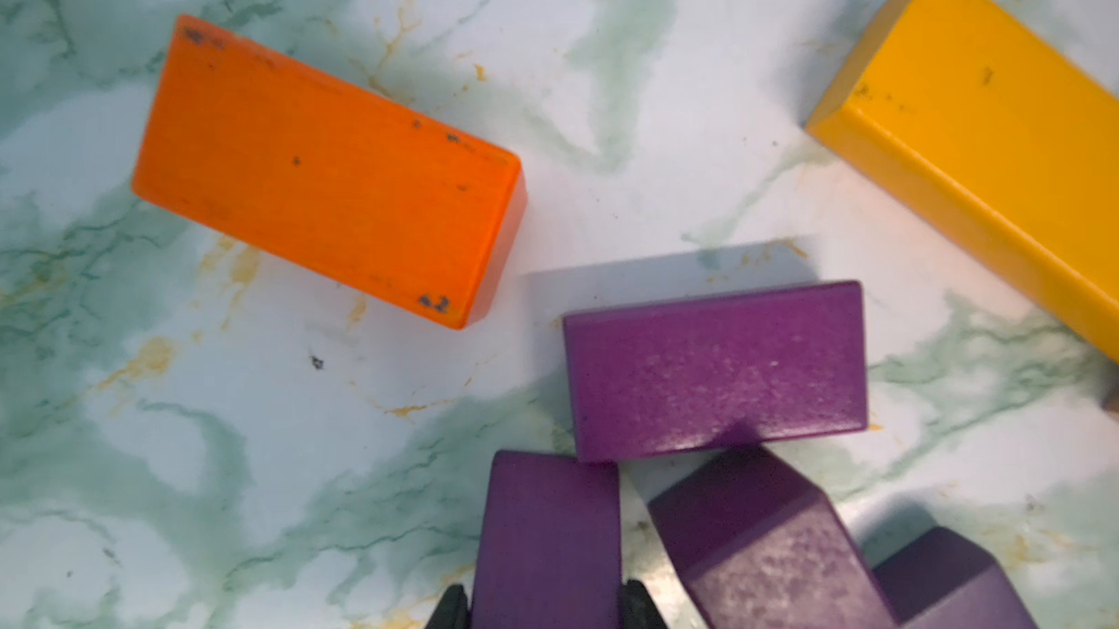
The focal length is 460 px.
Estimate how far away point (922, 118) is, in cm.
8.8
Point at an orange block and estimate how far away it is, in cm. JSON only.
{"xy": [280, 156], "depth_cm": 7.5}
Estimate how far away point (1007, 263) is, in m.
0.10
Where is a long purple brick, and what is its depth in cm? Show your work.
Location: (781, 586)
Opposite edges: (698, 610), (842, 525)
Span in the image = √((842 - 698)² + (610 - 525)²) = 167 px
Physical span ≈ 2.9 cm
Depth = focal length · physical span / span in the image = 460 · 2.9 / 167 = 8.0 cm
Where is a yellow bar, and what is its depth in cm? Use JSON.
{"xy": [960, 113], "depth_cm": 8.8}
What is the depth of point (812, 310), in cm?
9.2
